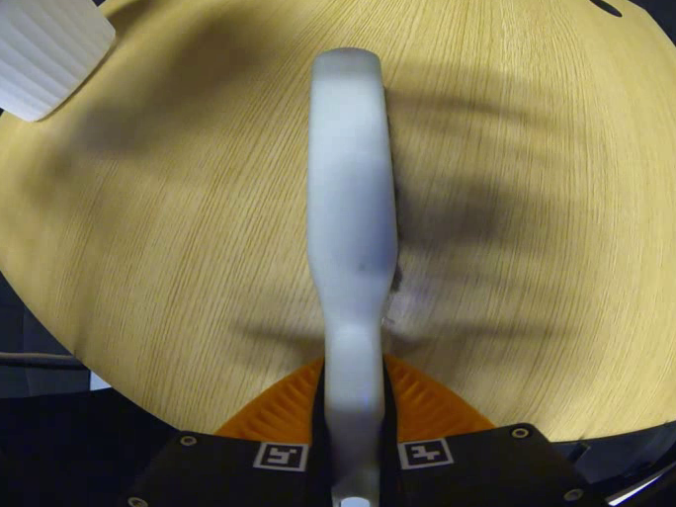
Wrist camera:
> Estimate the distance from the camera to the point at column 153, row 380. Measure in mm. Format: JSON
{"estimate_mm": 167}
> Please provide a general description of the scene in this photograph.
A gripper with orange fingers and black mounts holds a long, smooth, whitish object above a light wooden surface with a curved edge. A white, ridged object is partly visible in the upper left corner. The area beyond the surface is mostly dark.
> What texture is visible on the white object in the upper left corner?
Ridges or fluting.
> Taking 280mm as the threshold, is the point at column 351, row 187 beyond it from the camera? Format: JSON
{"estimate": false}
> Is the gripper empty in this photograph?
No, it is holding an object.
> What's the depth to the point at column 85, row 326 (mm)? Format: JSON
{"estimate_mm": 180}
